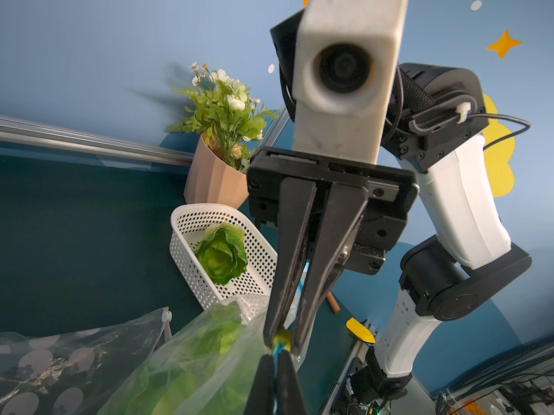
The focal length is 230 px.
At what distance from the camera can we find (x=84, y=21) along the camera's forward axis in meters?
0.408

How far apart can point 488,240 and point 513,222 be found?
1.651ft

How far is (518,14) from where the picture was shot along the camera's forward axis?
23.61 inches

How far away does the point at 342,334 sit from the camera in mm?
652

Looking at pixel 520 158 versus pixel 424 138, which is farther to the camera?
pixel 520 158

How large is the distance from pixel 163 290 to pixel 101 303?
9.6cm

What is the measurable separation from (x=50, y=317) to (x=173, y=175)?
0.461 metres

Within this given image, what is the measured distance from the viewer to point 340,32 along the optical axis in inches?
3.15

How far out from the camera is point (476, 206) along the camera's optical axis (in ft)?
0.856

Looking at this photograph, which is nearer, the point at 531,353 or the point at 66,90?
the point at 66,90

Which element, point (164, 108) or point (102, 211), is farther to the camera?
point (164, 108)

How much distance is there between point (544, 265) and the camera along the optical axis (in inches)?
23.63

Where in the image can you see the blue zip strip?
(277, 351)

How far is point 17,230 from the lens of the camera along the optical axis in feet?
1.151

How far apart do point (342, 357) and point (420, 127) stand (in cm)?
57.4

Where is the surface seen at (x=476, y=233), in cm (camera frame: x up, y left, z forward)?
(-3.0, -23.3, 27.4)

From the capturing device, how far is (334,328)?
648mm

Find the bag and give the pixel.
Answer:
(197,359)

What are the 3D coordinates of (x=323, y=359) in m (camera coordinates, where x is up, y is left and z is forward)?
(-0.346, -0.111, 0.539)

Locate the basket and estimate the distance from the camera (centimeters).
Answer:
(197, 222), 55.7 centimeters
